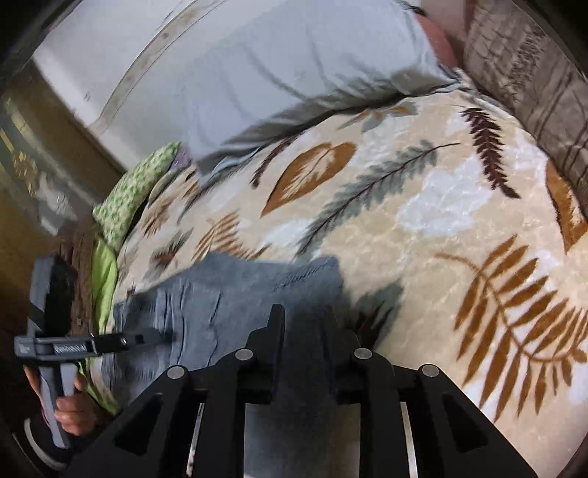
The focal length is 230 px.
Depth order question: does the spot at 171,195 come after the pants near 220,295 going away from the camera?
yep
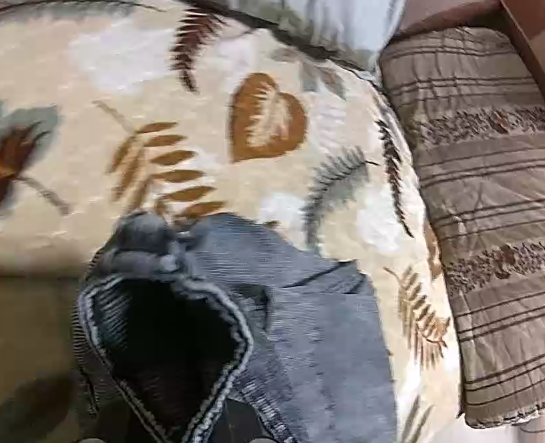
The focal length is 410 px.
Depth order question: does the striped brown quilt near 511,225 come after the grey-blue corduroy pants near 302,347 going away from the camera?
yep
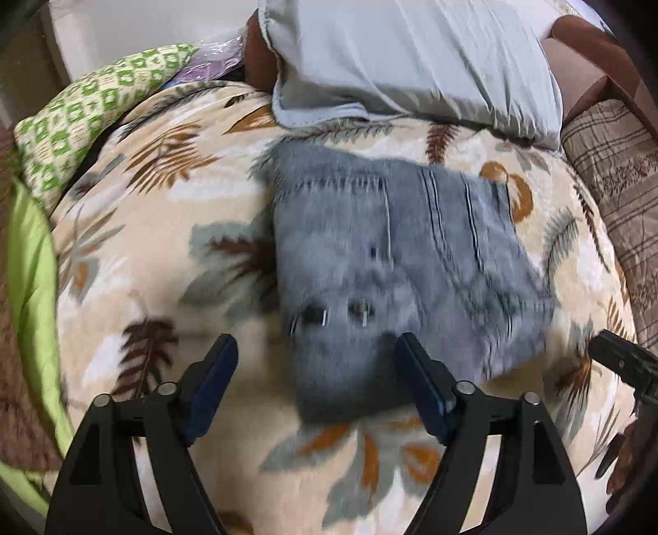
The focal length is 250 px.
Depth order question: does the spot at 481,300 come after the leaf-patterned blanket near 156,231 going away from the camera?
nope
